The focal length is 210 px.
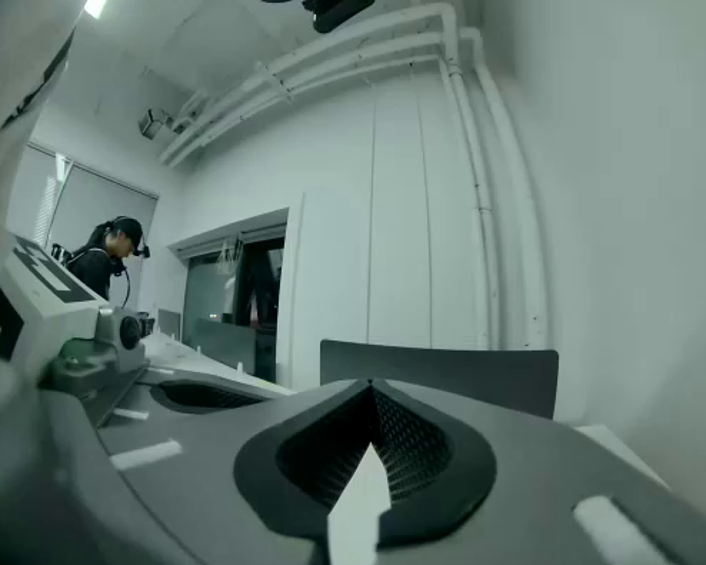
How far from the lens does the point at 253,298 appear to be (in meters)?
1.744

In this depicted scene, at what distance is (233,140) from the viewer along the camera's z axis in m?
1.813

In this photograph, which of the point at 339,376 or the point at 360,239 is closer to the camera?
the point at 339,376

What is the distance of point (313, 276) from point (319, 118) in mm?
1147

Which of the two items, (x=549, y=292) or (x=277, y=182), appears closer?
(x=549, y=292)

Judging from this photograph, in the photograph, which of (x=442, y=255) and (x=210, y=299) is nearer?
(x=442, y=255)

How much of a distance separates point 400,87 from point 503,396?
1.660m

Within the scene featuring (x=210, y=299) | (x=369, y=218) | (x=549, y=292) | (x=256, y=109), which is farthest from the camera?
(x=210, y=299)

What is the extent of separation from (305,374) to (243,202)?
4.450ft

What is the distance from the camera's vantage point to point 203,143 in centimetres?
168.1

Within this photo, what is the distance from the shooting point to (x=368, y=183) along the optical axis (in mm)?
1094

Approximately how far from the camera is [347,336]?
1.085 meters

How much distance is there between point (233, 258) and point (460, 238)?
6.043ft

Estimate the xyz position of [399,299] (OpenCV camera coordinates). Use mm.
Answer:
(216, 82, 991)

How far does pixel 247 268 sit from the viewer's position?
1.809 meters

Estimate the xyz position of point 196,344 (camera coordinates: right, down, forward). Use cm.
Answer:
(-116.1, 46.8, 141.8)

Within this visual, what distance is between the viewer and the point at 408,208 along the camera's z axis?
990mm

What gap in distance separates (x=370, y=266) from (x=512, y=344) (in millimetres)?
733

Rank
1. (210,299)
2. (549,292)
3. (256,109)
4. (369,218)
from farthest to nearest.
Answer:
(210,299) > (256,109) > (369,218) > (549,292)

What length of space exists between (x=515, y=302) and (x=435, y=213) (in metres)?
0.531

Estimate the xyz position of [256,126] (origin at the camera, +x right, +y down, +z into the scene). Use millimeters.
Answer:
(-936, -1431, 1655)

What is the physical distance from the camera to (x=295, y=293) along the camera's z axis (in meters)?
1.247

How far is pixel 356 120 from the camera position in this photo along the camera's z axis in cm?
115.5
